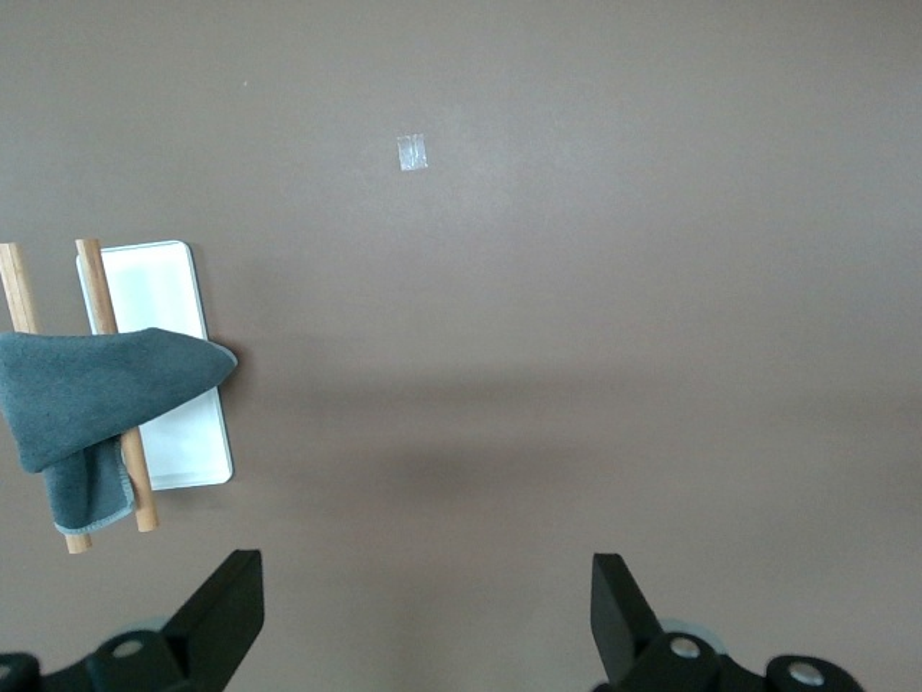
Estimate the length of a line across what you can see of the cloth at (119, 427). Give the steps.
Physical size ≈ 14.6 cm
Endpoints: (116, 335), (123, 515)
Size in the image = sqrt((123 - 116)^2 + (515 - 335)^2) = 180 px
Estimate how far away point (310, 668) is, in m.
0.60
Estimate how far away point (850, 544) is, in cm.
56.2
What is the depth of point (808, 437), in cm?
54.5
